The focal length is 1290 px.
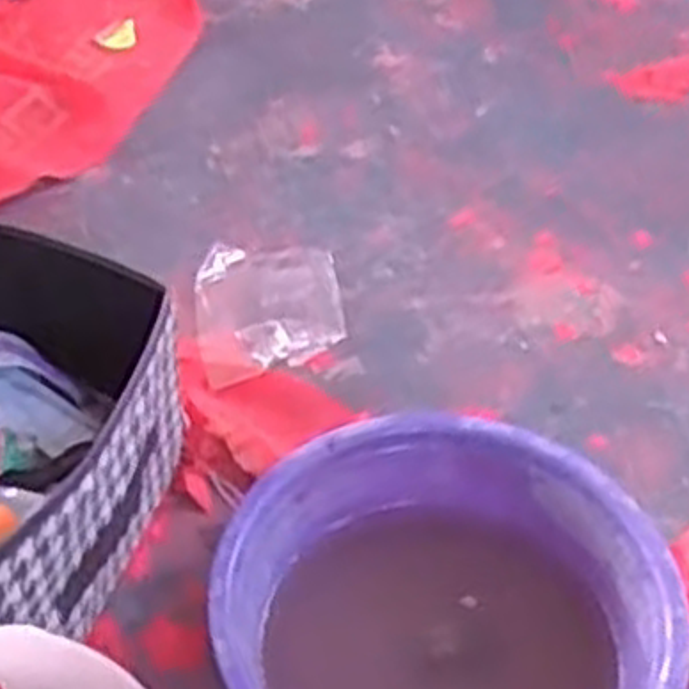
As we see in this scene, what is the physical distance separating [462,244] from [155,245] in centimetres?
28.6

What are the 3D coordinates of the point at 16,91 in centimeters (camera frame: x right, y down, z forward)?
(-34.7, -26.9, 134.0)

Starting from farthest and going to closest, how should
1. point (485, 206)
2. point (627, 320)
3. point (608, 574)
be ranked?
point (485, 206)
point (627, 320)
point (608, 574)

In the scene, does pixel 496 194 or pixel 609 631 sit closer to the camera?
pixel 609 631

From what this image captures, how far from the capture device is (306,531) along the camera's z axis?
36.31 inches

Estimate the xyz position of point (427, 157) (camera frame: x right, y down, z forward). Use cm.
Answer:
(8.1, -18.6, 130.0)

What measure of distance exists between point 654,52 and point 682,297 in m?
0.363

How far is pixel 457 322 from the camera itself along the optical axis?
1152mm

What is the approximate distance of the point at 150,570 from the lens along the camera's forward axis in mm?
985

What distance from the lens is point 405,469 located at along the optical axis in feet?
3.043

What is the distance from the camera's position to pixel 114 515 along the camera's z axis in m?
0.877

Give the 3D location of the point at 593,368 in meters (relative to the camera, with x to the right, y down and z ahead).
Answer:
(0.209, 0.020, 1.118)

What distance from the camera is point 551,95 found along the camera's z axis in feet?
4.538

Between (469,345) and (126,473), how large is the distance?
372mm

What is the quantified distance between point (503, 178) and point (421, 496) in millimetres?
469

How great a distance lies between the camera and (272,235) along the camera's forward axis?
119.9 centimetres

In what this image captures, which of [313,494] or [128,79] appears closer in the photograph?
[313,494]

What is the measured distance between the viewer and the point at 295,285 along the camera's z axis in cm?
117.2

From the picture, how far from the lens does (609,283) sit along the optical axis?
118.2 cm

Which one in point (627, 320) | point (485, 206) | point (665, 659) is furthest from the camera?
point (485, 206)

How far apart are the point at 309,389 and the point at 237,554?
0.241 meters

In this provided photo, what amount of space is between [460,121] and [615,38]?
21.8cm

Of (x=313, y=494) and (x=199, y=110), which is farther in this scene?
(x=199, y=110)
